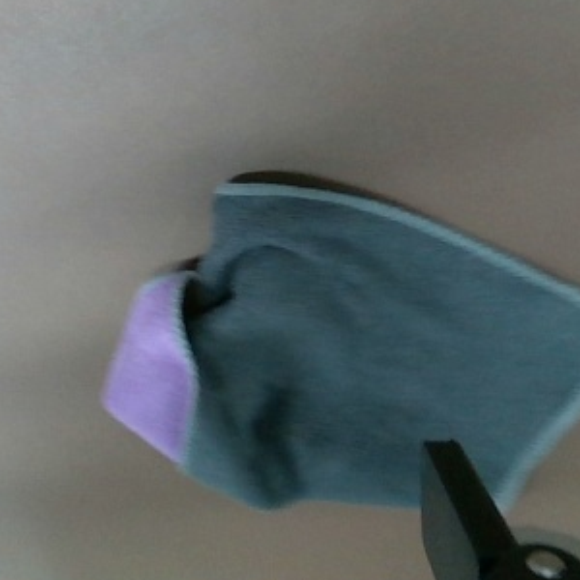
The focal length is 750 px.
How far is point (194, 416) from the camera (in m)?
0.350
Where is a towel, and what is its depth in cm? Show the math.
Position in the image: (345, 331)
Endpoints: (155, 278), (544, 453)
Apparent size = √((544 − 155)² + (453 − 278)²) = 427 px
Physical size ≈ 19.5 cm
Distance from the camera = focal length × physical size ÷ apparent size = 750 × 19.5 ÷ 427 = 34.3 cm
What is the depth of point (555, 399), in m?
0.316
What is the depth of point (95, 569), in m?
0.516
